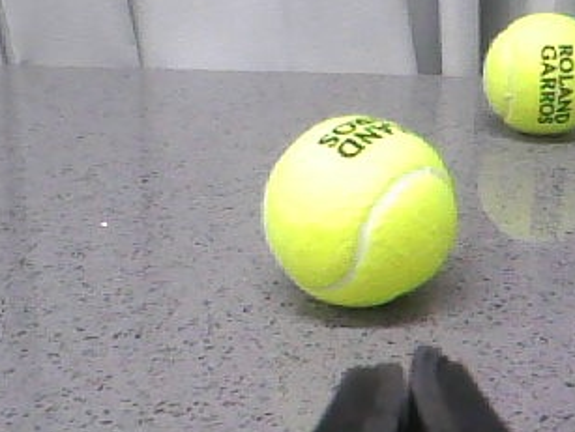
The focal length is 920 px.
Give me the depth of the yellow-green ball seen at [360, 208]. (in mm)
about 299 mm
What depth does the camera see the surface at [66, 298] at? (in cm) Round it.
about 36 cm
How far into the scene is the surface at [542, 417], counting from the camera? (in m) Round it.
about 0.26 m
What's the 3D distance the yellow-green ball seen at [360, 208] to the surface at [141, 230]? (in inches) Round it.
about 6 in
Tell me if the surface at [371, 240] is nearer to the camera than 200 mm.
no
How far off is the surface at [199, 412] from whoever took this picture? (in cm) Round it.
about 28 cm
